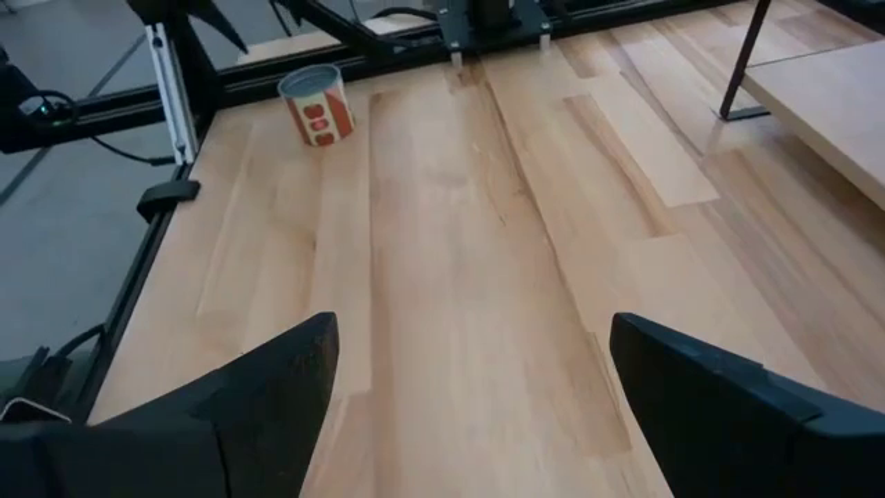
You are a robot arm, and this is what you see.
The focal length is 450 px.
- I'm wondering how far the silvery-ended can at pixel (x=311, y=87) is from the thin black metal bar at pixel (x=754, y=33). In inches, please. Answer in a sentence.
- A string stretched from the thin black metal bar at pixel (x=754, y=33) to the silvery-ended can at pixel (x=311, y=87) would measure 15.2 inches.
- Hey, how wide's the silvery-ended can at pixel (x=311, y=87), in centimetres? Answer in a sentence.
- A gripper closing on the silvery-ended can at pixel (x=311, y=87) needs an opening of about 5.7 centimetres.
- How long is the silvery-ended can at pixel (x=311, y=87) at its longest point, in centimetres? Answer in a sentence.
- In real life, the silvery-ended can at pixel (x=311, y=87) is about 8.5 centimetres long.
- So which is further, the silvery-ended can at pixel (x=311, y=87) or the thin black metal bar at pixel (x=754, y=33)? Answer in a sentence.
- Out of the silvery-ended can at pixel (x=311, y=87) and the thin black metal bar at pixel (x=754, y=33), the one further from the camera is the silvery-ended can.
